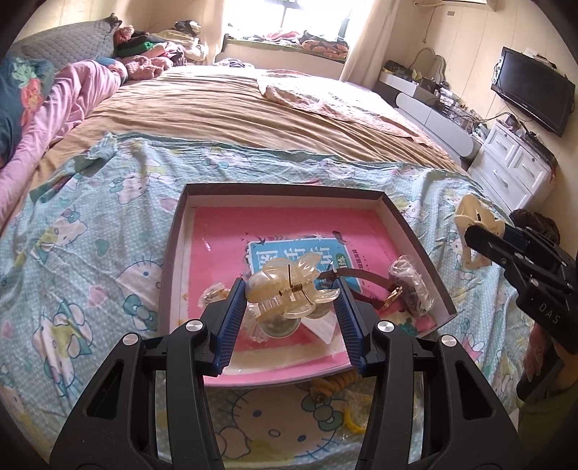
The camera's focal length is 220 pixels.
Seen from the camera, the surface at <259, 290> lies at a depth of 4 inches.
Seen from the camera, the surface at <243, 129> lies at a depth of 19 inches.
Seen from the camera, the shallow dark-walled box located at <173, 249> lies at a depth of 8 inches.
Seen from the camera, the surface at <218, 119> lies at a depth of 20 inches.
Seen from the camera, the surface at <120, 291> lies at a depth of 7 inches.
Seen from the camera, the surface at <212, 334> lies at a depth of 3 inches.
